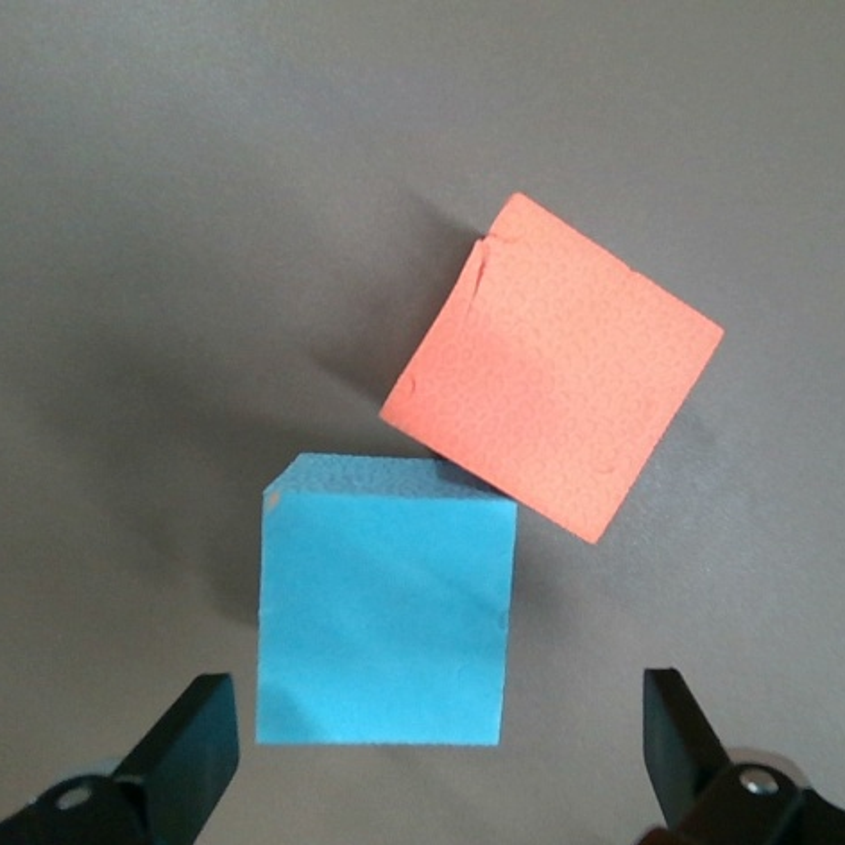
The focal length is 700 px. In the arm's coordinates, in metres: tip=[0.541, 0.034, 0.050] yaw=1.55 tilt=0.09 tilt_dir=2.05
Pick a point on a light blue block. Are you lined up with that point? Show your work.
Light blue block: pixel (385, 600)
Going straight down, the gripper lands at: (441, 682)
Error right in the picture ≈ -0.012 m
Error up in the picture ≈ 0.021 m
Picture right, in the arm's axes = (cos(yaw), sin(yaw)) = (cos(1.55), sin(1.55)) = (0.021, 1.000)
Picture up, in the arm's axes = (-sin(yaw), cos(yaw)) = (-1.000, 0.021)
Move = error right × picture right + error up × picture up = -0.012 × (0.021, 1.000) + 0.021 × (-1.000, 0.021) = (-0.021, -0.012) m
Goal = tip + move = (0.541, 0.034) + (-0.021, -0.012) = (0.520, 0.022) m
Length of the move = √((-0.021)² + (-0.012)²) = 0.024 m
Lined up (within 0.02 m)? 0.024 ≥ 0.02, so no
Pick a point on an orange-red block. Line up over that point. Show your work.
Orange-red block: pixel (554, 364)
Going straight down, the gripper lands at: (441, 682)
Error right in the picture ≈ 0.026 m
Error up in the picture ≈ 0.076 m
Picture right, in the arm's axes = (cos(yaw), sin(yaw)) = (cos(1.55), sin(1.55)) = (0.021, 1.000)
Picture up, in the arm's axes = (-sin(yaw), cos(yaw)) = (-1.000, 0.021)
Move = error right × picture right + error up × picture up = 0.026 × (0.021, 1.000) + 0.076 × (-1.000, 0.021) = (-0.075, 0.028) m
Goal = tip + move = (0.541, 0.034) + (-0.075, 0.028) = (0.466, 0.062) m
Length of the move = √((-0.075)² + 0.028²) = 0.080 m
Lined up before moving (within 0.02 m)? 0.080 ≥ 0.02, so no
